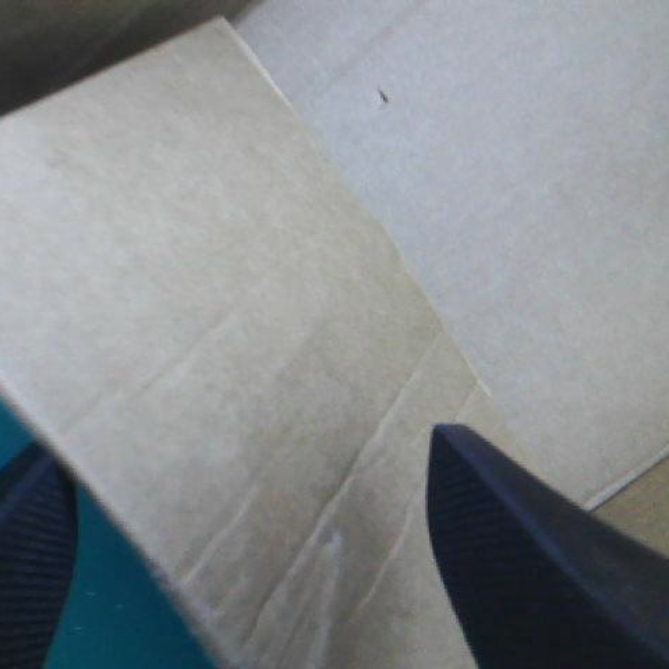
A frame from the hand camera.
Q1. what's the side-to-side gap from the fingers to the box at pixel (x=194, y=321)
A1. About 10 mm to the left, I think.

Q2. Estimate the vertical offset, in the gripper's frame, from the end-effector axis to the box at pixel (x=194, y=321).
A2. It's 23 mm up in the gripper's frame.

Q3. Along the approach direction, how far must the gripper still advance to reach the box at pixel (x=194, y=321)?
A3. About 17 mm along the axis.

